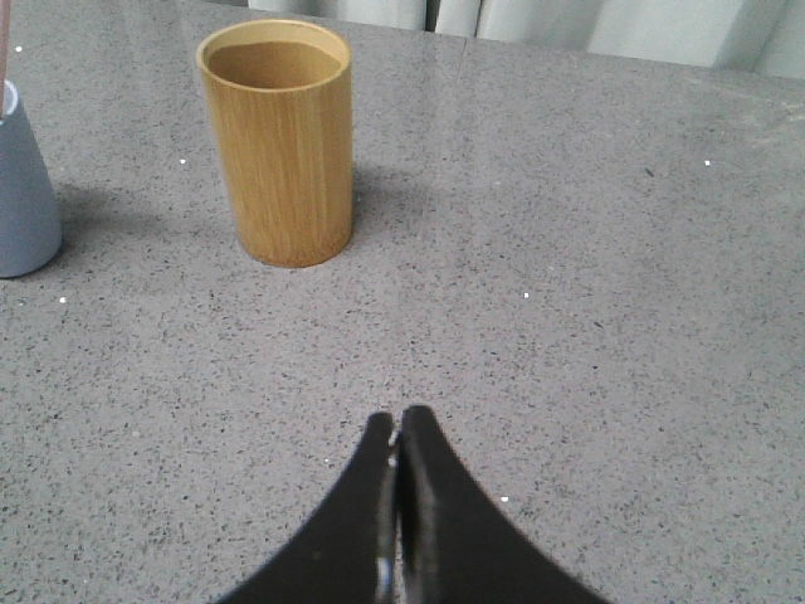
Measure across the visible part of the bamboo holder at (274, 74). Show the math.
Actual size ≈ 7.5 cm
Opposite edges: (218, 144), (350, 141)
Size in pixels = √((350 − 218)² + (144 − 141)²) = 132 px
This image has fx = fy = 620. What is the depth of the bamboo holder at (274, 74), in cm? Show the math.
Depth = focal length × actual size ÷ size in pixels = 620 × 7.5 ÷ 132 = 35.2 cm
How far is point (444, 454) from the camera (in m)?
0.10
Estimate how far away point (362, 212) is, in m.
0.45
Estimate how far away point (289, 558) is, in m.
0.07
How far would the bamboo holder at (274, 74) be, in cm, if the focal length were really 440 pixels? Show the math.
Depth = focal length × actual size ÷ size in pixels = 440 × 7.5 ÷ 132 = 25.0 cm
